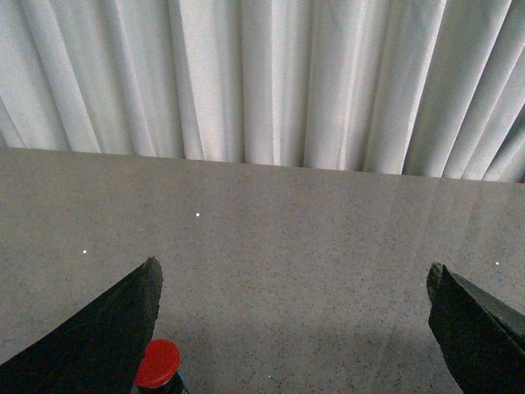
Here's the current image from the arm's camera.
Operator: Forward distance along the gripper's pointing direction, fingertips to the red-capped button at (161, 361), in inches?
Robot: 2.6 in
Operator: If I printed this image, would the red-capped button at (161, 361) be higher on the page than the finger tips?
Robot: No
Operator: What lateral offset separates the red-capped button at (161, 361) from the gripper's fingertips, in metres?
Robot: Left: 0.080 m
